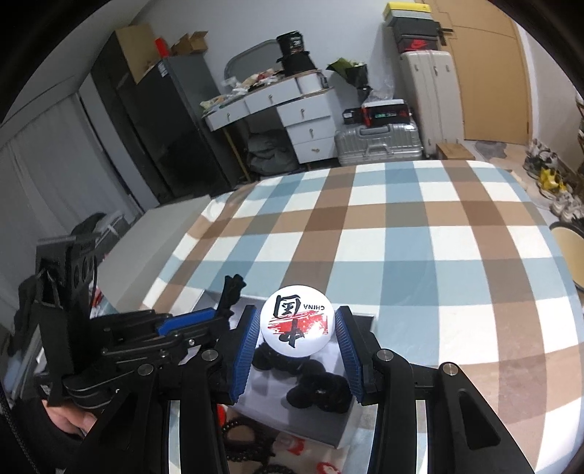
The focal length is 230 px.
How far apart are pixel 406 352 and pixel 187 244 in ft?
1.486

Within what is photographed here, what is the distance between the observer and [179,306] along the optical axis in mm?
325

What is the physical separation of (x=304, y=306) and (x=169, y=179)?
8.215 ft

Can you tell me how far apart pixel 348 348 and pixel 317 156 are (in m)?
1.542

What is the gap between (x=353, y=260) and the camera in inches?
10.86

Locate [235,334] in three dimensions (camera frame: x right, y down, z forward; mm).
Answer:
(-27, 35, 91)

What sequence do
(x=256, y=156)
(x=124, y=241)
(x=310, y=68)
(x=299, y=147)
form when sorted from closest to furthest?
(x=124, y=241)
(x=310, y=68)
(x=299, y=147)
(x=256, y=156)

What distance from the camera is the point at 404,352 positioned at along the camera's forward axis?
0.569 feet

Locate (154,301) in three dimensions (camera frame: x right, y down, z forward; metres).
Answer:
(-0.274, 0.091, 0.357)

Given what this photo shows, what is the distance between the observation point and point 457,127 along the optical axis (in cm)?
91.9

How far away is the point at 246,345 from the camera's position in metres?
0.088

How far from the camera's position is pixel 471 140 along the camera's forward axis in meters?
1.267

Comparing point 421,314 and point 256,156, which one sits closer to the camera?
point 421,314

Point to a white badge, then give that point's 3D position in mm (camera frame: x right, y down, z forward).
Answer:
[296, 325], at (-1, 39, 117)

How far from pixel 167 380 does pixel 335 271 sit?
231mm

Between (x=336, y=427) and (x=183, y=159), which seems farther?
(x=183, y=159)

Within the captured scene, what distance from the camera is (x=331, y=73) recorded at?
125.6 centimetres

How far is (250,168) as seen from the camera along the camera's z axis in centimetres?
181.5
